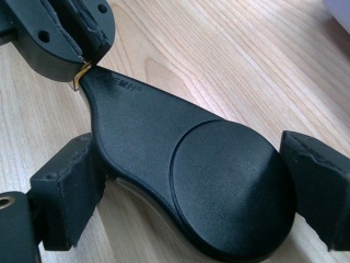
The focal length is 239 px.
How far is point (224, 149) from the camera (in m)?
0.08
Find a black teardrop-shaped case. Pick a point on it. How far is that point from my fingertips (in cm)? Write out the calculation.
Where the fingertips would meet: pixel (190, 145), depth ≈ 11.2 cm
Black teardrop-shaped case: pixel (186, 176), depth ≈ 7.0 cm
Forward = object depth - fingertip depth = 7.0 - 11.2 = -4.2 cm
Right of the fingertips ≈ -0.4 cm
Down from the fingertips ≈ 0.6 cm
Total distance = √(forward² + right² + down²) = √((-4.2)² + (-0.4)² + 0.6²) = 4.3 cm
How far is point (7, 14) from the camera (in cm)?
6.6
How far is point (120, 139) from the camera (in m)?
0.07
